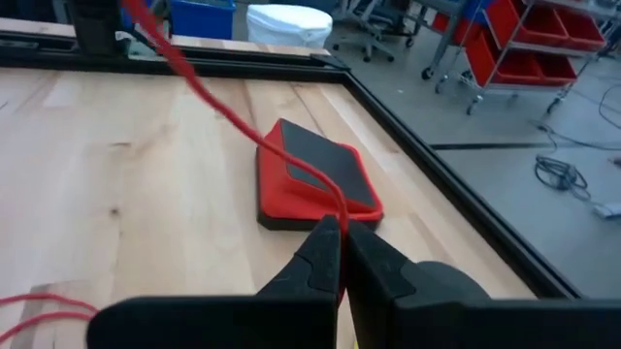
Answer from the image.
How far is pixel (564,189) from me, looking through this camera in meters?
1.96 m

When you look at this picture and think about how far things are from the camera, which would you say is nearer, pixel (413,111) or pixel (529,215)?
Pixel (529,215)

Need to know the nearer one: pixel (157,195) or pixel (130,249).
Pixel (130,249)

Tell me how far into the scene pixel (397,83) sits, measured from the camera. In meters, please.
2.87 m

